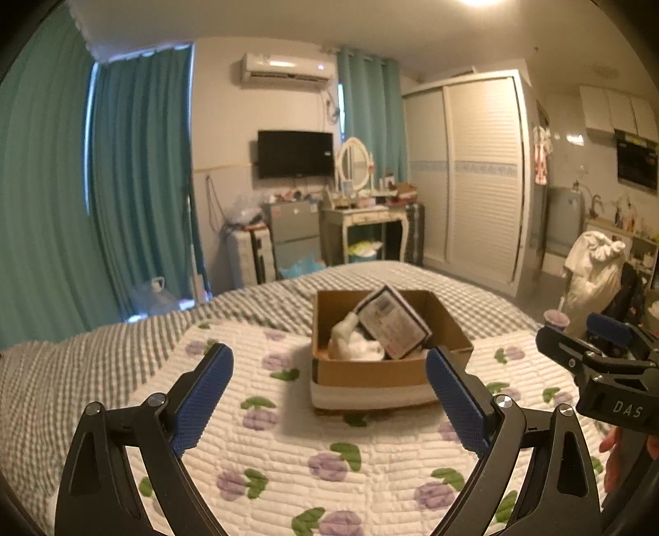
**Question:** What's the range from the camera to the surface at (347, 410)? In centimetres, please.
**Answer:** 32.0 centimetres

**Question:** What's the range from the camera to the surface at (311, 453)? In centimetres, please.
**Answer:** 26.3 centimetres

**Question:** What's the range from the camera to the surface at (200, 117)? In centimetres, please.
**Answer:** 163.1 centimetres

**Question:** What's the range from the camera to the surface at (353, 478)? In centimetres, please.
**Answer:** 22.9 centimetres

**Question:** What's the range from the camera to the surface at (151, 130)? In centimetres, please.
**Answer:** 144.8 centimetres

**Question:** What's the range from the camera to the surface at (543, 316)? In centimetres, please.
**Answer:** 155.0 centimetres

